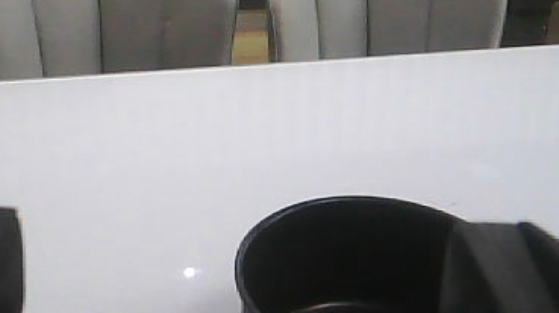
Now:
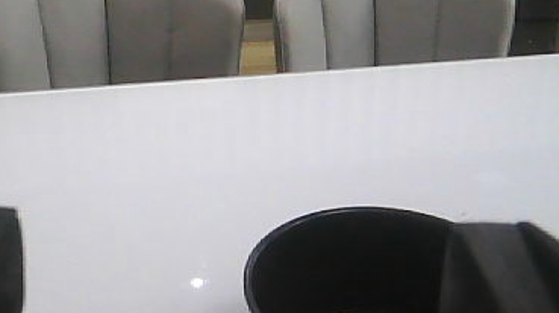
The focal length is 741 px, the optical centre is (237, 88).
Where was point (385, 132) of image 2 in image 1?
[377, 122]
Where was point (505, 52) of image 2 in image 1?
[497, 43]
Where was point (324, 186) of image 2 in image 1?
[316, 176]
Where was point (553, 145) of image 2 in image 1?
[543, 136]
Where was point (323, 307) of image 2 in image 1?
[314, 295]
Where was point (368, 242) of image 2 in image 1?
[359, 231]
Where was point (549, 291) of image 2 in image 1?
on the gripper
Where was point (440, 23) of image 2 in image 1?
[432, 14]
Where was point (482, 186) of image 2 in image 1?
[473, 176]
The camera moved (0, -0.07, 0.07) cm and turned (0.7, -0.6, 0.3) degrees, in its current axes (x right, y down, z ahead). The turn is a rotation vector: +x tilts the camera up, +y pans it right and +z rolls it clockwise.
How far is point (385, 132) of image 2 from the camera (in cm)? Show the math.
In image 1: (377, 122)
Lens distortion: small
Corrected for the turn = (377, 122) rotated by (-0.7, 0.6, -0.3) degrees = (385, 130)
Shift in y = 130 - 132 = -2 px, too small to triangulate
Depth by eye ≈ 82.7 cm
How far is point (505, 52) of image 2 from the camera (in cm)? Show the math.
In image 1: (497, 43)
Lens distortion: small
Corrected for the turn = (497, 43) rotated by (-0.7, 0.6, -0.3) degrees = (505, 51)
Shift in y = 51 - 52 = -1 px, too small to triangulate
Depth by eye ≈ 141.6 cm
